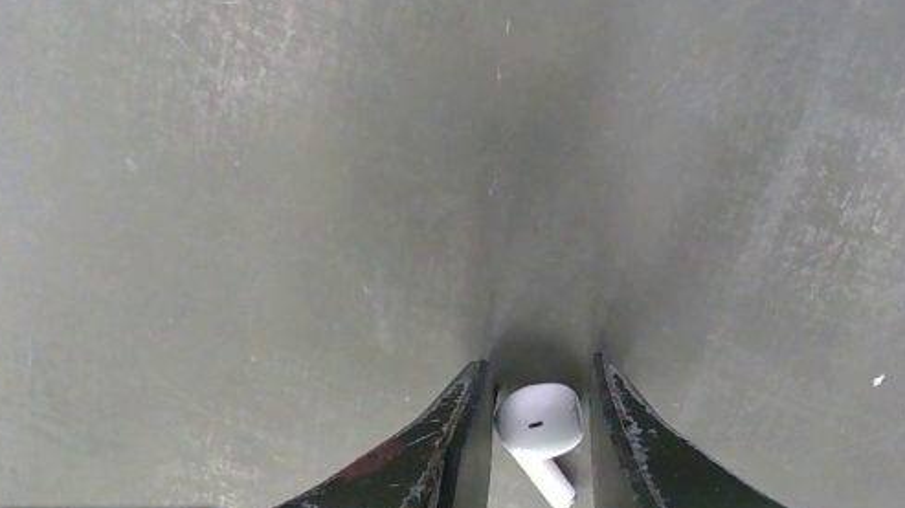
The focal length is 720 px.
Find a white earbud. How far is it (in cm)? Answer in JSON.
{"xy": [536, 422], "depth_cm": 14.4}
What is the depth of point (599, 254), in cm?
14.2
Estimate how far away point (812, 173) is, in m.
0.132
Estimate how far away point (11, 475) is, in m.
0.175
